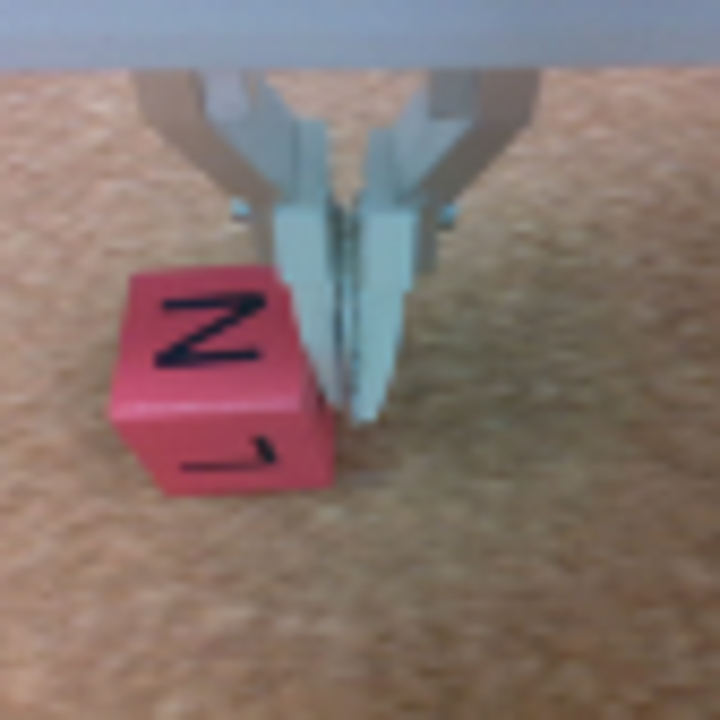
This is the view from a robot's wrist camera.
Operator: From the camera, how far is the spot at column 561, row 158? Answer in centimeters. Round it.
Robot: Close to 23 centimeters.
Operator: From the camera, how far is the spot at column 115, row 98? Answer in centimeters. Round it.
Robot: Close to 24 centimeters.
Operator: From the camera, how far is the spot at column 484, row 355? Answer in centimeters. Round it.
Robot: Close to 20 centimeters.
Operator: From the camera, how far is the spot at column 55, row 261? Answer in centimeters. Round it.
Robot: Close to 21 centimeters.
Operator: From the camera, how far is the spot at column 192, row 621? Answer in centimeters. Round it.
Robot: Close to 16 centimeters.
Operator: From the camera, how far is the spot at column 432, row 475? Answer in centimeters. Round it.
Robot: Close to 18 centimeters.
